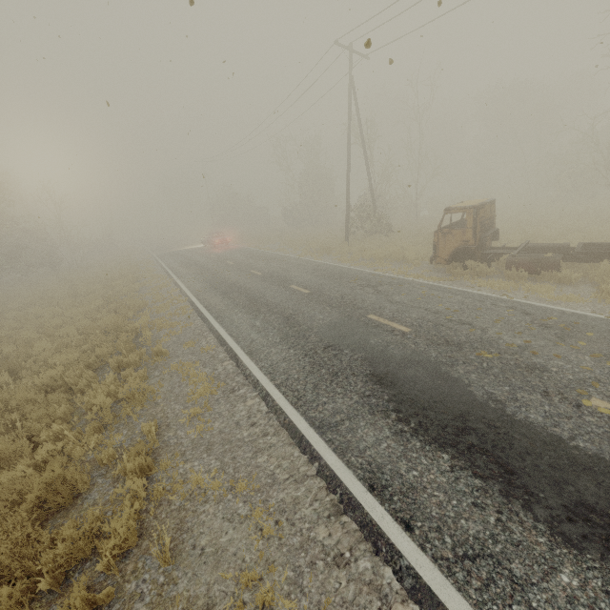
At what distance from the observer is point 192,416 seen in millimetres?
6016

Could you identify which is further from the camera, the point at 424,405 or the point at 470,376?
the point at 470,376

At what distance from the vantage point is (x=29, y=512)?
4.30 m

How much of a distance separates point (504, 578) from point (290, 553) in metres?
2.12

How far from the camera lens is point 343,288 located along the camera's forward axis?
38.0 ft

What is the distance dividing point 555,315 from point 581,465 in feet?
16.2

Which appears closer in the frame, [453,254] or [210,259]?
[453,254]

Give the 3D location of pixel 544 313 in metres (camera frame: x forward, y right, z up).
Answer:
(7.53, 5.92, -0.20)

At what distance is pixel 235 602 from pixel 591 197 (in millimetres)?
33156

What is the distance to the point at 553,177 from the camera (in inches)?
1113

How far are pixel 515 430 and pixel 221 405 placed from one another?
5044mm

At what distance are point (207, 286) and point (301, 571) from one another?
44.7ft

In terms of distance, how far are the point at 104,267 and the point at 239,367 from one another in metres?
27.5

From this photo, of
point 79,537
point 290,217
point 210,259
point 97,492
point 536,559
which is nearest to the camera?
point 536,559

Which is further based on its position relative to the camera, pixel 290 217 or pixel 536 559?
pixel 290 217

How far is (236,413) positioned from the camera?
592 cm

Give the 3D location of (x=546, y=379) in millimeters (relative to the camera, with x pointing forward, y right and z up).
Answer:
(5098, 4038, -1251)

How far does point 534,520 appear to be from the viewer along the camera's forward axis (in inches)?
125

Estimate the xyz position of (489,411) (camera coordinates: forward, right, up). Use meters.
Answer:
(4.64, 2.81, -1.62)

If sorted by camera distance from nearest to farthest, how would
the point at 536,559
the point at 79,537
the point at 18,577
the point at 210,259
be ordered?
the point at 536,559
the point at 18,577
the point at 79,537
the point at 210,259

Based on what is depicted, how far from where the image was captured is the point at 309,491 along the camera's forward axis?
411cm
